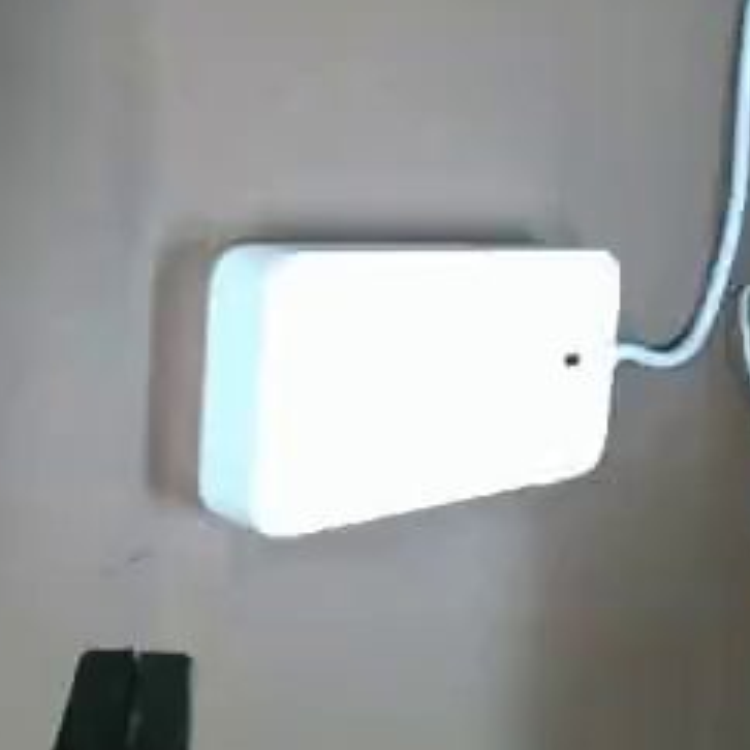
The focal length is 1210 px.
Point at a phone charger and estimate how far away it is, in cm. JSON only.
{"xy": [388, 379], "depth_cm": 38.3}
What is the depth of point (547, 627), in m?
0.511
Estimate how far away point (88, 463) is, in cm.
34.5
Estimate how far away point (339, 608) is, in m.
0.423
